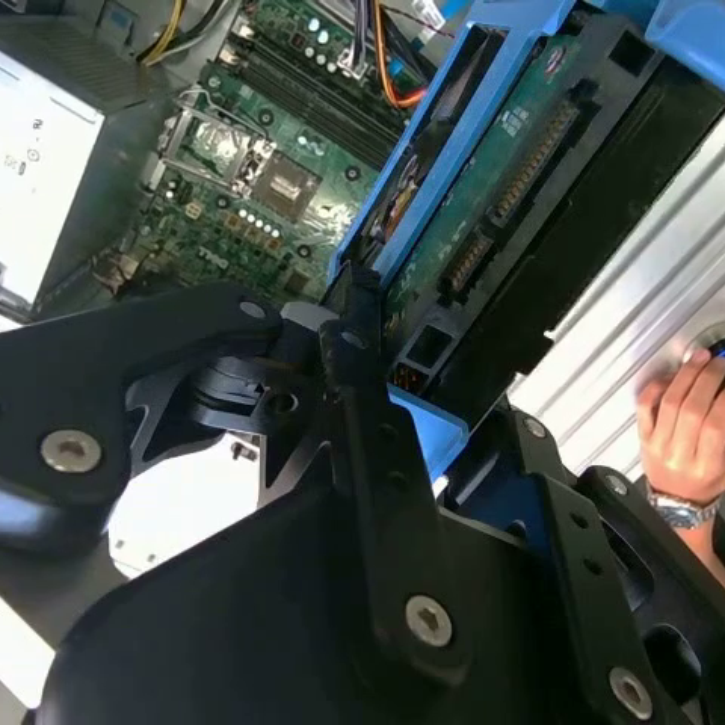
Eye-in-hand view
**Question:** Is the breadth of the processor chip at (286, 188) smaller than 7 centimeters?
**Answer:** Yes

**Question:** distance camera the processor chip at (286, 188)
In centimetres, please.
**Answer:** 46.4

